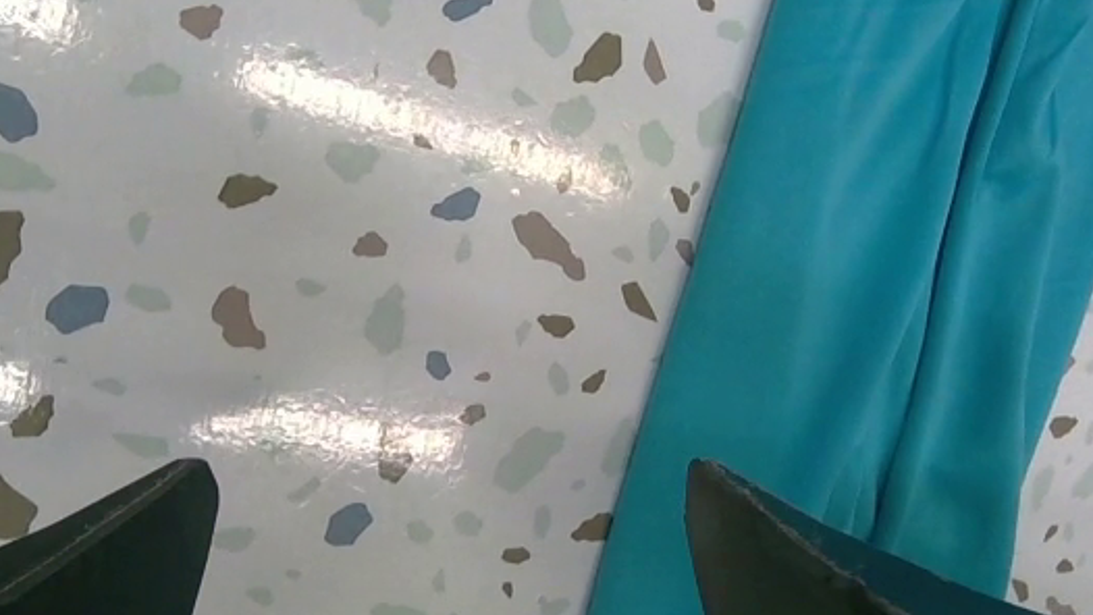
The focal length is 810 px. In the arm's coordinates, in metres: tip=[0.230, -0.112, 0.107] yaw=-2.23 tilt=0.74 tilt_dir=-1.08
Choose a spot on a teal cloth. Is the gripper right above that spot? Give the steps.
Teal cloth: at (938, 144)
Going straight down, the gripper lands at: (341, 367)
Offset right in the picture ≈ 0.222 m
Offset up in the picture ≈ 0.072 m
Picture right, in the arm's axes = (cos(yaw), sin(yaw)) = (cos(-2.23), sin(-2.23)) = (-0.612, -0.790)
Picture up, in the arm's axes = (-sin(yaw), cos(yaw)) = (0.790, -0.612)
Move = offset right · picture right + offset up · picture up = 0.222 · (-0.612, -0.790) + 0.072 · (0.790, -0.612) = (-0.079, -0.219) m
New position = tip + move = (0.230, -0.112) + (-0.079, -0.219) = (0.151, -0.331) m
Length of the move = √((-0.079)² + (-0.219)²) = 0.233 m
Lined up (within 0.02 m)? 0.233 ≥ 0.02, so no
